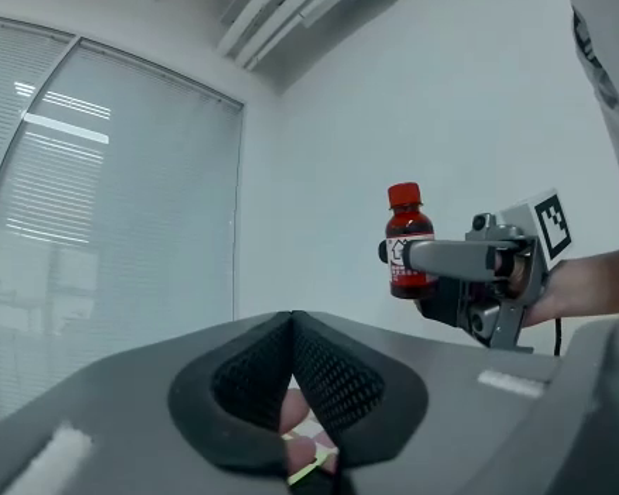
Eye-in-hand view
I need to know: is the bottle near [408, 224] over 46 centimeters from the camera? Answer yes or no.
no
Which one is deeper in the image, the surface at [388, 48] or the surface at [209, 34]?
surface at [209, 34]
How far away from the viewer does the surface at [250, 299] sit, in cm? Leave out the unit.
108.2
